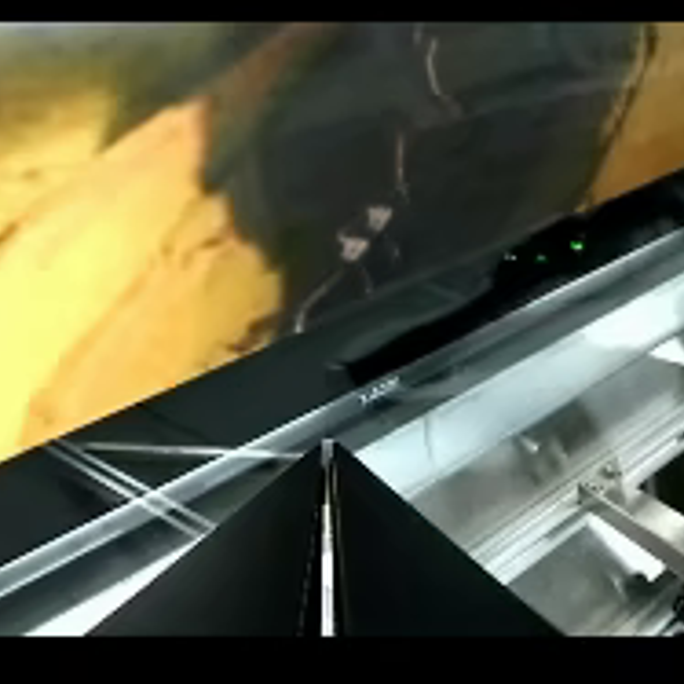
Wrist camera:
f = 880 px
**Question:** The spot at pixel [524, 118] closer than the spot at pixel [232, 385]?
**Answer:** no

**Question:** Is the spot at pixel [587, 539] set back farther from the camera than the spot at pixel [323, 85]?
**Answer:** yes

**Question:** How far off is the spot at pixel [9, 243] from whoever took this picture, in cm? Roughly is fine. Leave out the unit.
**Answer:** 35

